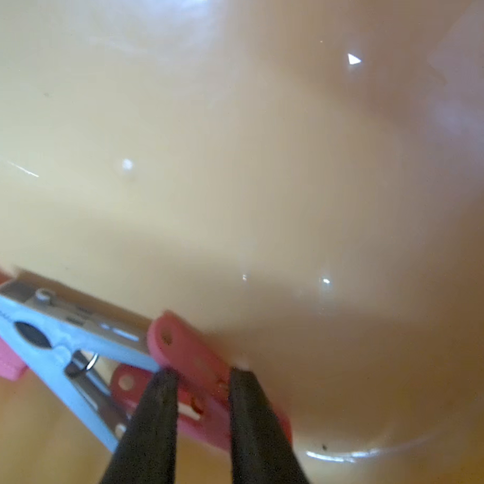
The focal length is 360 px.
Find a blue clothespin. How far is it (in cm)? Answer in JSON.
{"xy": [49, 331], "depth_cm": 10.1}
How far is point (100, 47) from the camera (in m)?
0.07
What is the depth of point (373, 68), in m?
0.07
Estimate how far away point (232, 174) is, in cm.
8.3
